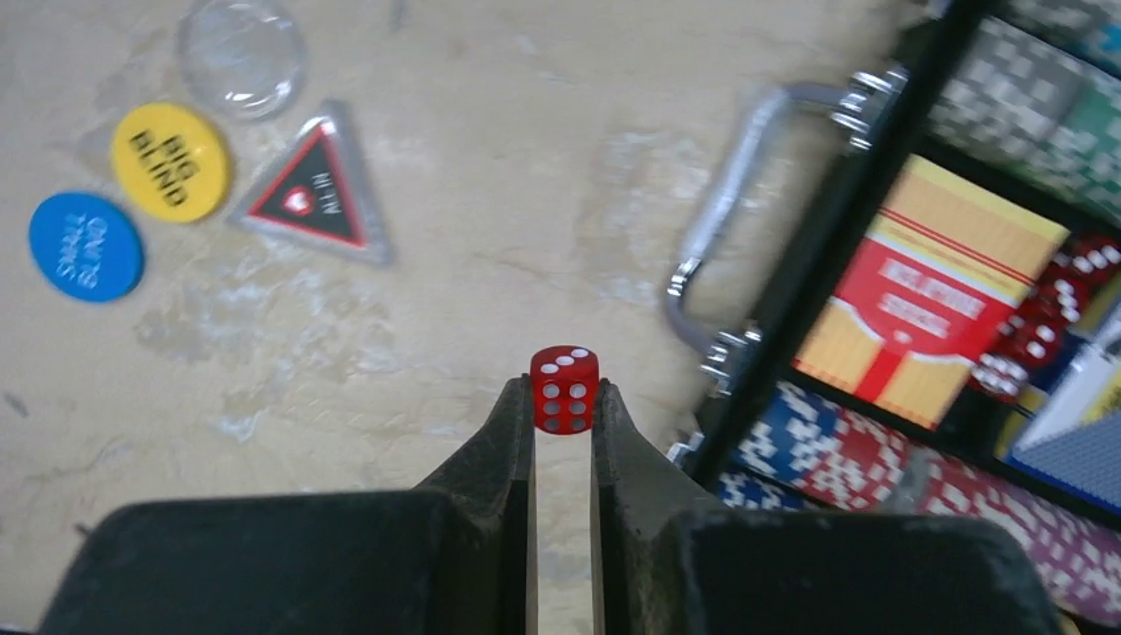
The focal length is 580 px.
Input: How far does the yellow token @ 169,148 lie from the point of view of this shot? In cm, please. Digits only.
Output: 24.4
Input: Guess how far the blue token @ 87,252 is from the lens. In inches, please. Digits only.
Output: 10.1
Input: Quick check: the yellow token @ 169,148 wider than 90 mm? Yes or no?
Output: No.
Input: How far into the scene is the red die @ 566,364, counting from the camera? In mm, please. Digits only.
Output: 146
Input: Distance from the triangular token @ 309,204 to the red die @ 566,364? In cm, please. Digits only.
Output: 15.8
